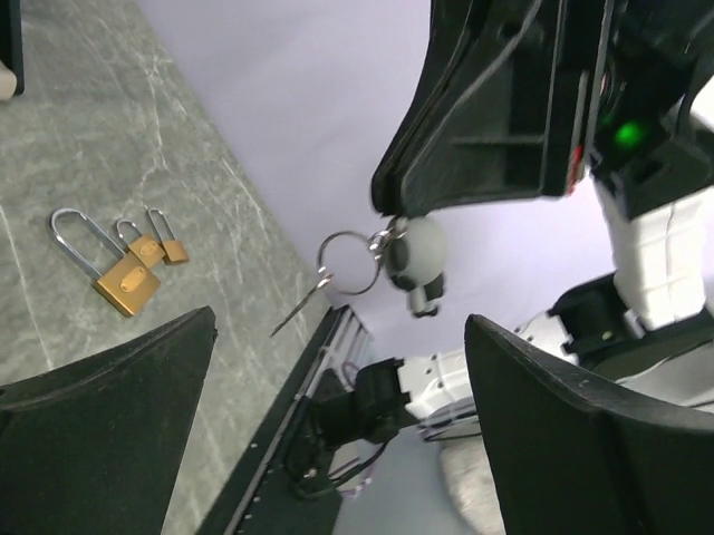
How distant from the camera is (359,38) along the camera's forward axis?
0.676 m

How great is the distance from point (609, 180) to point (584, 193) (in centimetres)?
44.7

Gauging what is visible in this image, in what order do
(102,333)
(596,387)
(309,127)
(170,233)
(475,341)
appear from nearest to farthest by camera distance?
(596,387) → (475,341) → (102,333) → (170,233) → (309,127)

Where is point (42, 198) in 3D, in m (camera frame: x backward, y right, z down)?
(-0.398, -0.288, -0.066)

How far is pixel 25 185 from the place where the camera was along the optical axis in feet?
1.275

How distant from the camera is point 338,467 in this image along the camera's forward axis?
23.19 inches

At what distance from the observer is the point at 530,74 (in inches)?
6.75

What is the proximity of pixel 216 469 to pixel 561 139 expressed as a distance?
0.422 m

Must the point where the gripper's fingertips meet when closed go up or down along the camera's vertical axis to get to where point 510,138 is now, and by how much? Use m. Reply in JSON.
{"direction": "up", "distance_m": 0.070}

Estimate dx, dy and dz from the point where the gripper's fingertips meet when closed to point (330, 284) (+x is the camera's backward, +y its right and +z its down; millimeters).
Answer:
(-693, -42, 10)

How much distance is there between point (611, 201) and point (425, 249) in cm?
25.0

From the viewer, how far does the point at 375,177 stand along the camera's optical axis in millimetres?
146

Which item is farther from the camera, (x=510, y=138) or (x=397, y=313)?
(x=397, y=313)

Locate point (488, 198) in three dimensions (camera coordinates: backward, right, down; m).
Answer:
(-0.171, 0.052, -0.028)

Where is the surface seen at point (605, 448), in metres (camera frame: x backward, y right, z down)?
(-0.065, 0.038, 0.027)

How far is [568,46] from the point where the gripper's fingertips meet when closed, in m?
0.142

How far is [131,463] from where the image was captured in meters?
0.096

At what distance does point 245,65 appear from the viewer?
28.47 inches

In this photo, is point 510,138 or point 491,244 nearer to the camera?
point 510,138

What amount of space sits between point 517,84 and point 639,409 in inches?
5.61

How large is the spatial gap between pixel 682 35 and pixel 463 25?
133 millimetres

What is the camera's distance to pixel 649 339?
0.421 m

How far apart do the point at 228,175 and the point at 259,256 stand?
14.4 centimetres

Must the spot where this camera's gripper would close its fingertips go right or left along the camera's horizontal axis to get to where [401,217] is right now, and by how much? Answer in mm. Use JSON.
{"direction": "right", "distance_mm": 21}

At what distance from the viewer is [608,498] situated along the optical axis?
6.5cm

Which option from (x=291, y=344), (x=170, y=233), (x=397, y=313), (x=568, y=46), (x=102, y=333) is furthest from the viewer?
(x=397, y=313)

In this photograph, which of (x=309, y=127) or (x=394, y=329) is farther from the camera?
(x=394, y=329)
